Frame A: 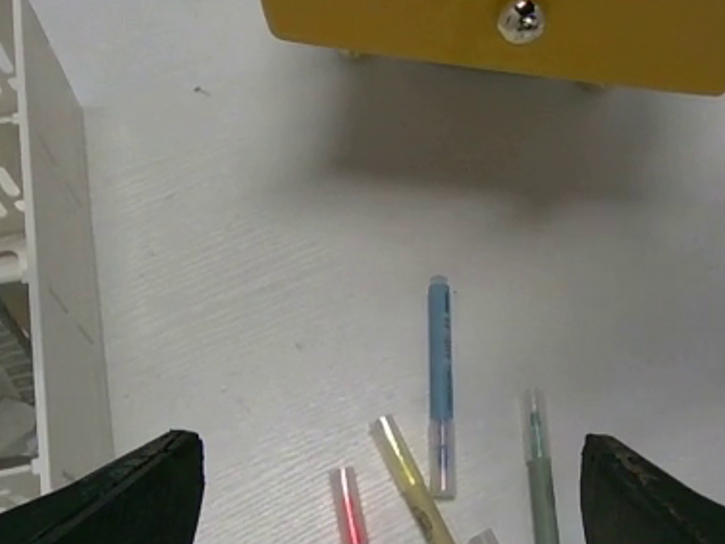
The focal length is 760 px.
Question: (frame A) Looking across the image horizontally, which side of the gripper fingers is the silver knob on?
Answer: right

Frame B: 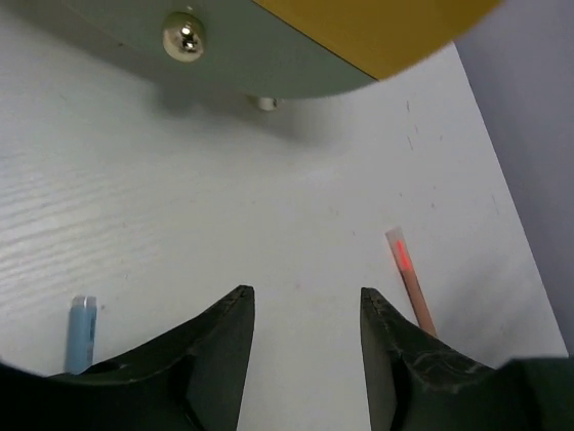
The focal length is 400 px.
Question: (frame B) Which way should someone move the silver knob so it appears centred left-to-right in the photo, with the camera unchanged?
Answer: right

